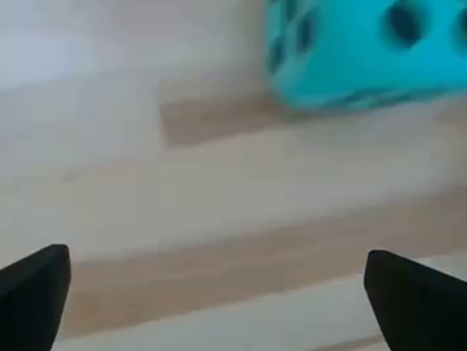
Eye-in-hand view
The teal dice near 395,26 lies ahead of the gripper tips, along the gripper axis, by 64 millimetres.
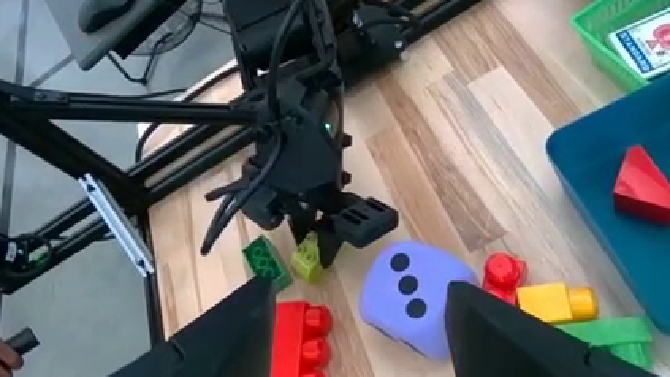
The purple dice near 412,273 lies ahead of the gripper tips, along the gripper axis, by 286 millimetres.
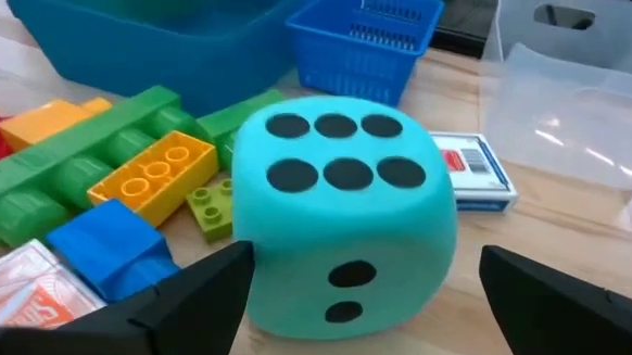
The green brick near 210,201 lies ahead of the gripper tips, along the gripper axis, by 91 millimetres.
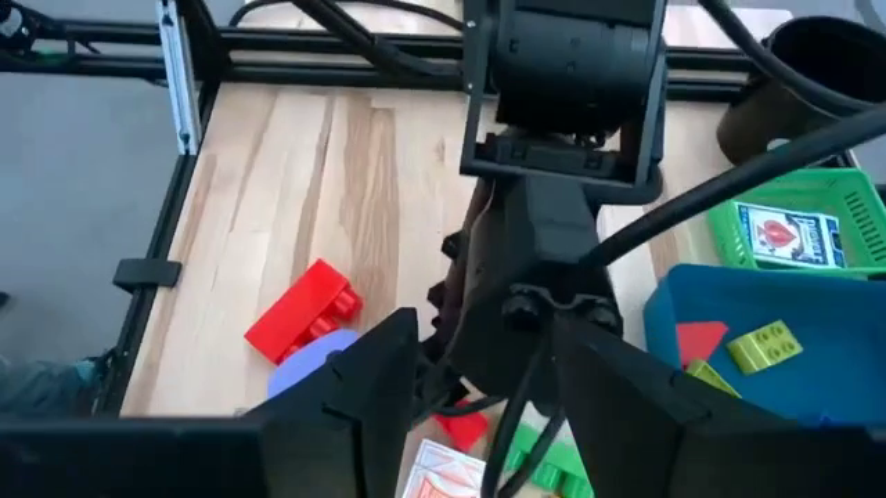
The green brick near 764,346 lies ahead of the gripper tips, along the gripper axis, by 255 millimetres.
